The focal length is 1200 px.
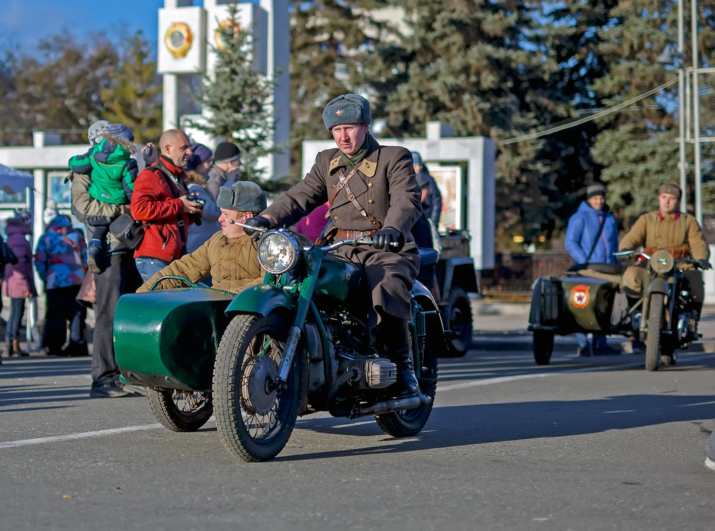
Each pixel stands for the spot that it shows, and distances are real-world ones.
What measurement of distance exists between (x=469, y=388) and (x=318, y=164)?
3698 millimetres

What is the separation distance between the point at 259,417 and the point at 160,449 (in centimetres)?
70

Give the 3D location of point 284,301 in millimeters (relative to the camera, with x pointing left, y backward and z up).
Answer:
(357, -5887, -179)

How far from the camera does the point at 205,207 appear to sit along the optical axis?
9352mm

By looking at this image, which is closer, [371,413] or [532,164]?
[371,413]

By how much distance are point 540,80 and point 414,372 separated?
37052 mm

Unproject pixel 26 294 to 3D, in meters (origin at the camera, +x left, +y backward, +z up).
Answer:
(4.09, -14.83, -0.35)

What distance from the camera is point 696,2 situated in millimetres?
35812

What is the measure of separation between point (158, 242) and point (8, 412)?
158 cm

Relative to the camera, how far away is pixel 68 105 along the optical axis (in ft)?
220

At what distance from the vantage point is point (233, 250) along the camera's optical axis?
270 inches

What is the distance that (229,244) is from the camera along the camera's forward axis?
6914mm

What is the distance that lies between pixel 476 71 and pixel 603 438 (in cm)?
3551

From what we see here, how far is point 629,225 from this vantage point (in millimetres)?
41750

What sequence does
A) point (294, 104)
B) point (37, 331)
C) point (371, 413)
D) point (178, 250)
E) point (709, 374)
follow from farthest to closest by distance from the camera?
1. point (294, 104)
2. point (37, 331)
3. point (709, 374)
4. point (178, 250)
5. point (371, 413)

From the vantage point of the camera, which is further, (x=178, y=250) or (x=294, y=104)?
(x=294, y=104)

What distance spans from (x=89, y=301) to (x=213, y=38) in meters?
24.3

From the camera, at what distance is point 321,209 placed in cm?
1002

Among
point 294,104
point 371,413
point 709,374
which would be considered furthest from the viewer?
point 294,104

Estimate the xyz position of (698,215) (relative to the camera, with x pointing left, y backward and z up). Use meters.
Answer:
(-8.80, -30.97, 1.30)

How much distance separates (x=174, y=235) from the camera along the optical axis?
8.75m

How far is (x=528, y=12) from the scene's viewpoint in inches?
1679

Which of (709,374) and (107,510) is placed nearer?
(107,510)
